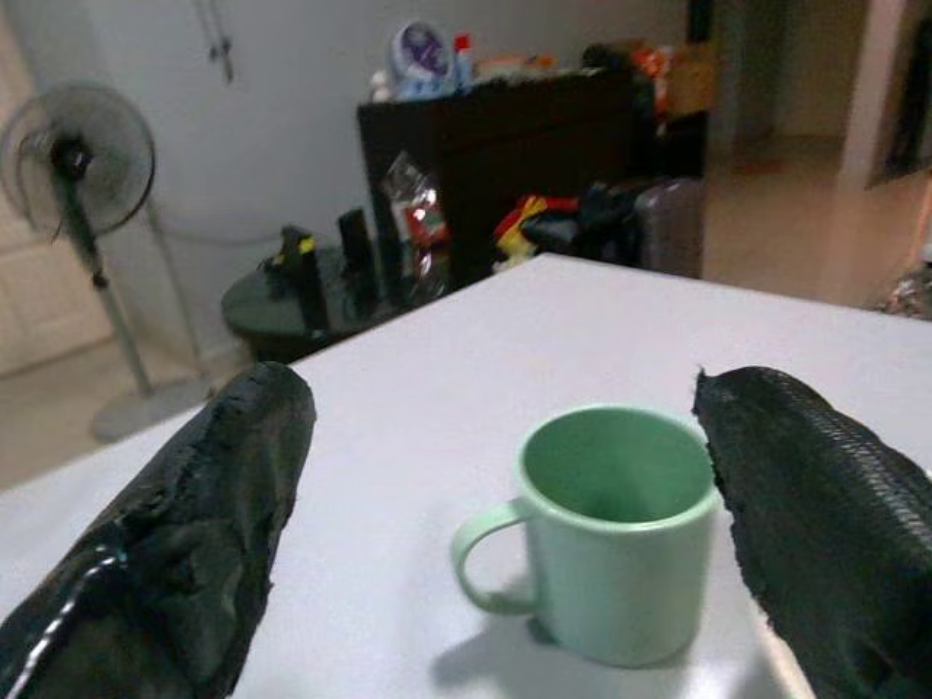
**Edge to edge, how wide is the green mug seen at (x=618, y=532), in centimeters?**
9.1 centimeters

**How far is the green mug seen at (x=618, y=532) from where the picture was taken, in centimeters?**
21.4 centimeters

